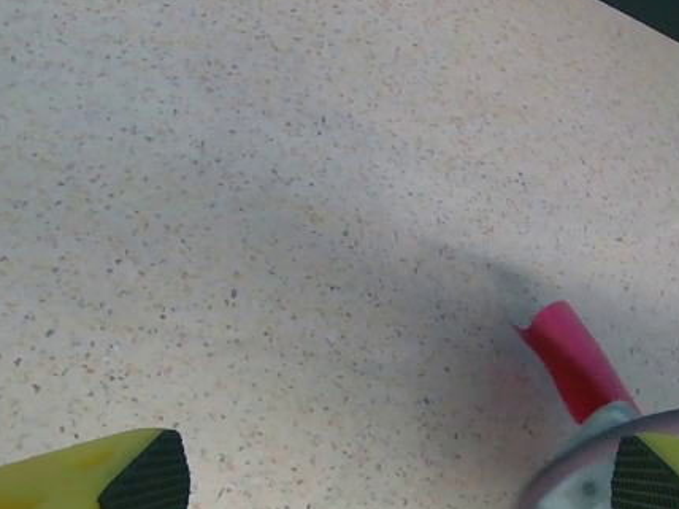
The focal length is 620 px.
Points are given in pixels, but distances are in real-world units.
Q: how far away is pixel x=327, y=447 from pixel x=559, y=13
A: The distance is about 472 millimeters.
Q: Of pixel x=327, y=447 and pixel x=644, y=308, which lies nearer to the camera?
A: Looks like pixel x=327, y=447.
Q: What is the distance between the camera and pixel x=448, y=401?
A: Roughly 393 millimeters.
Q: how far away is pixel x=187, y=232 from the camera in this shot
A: 365 millimeters from the camera.
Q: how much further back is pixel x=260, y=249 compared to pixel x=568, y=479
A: It's 120 millimeters deeper.
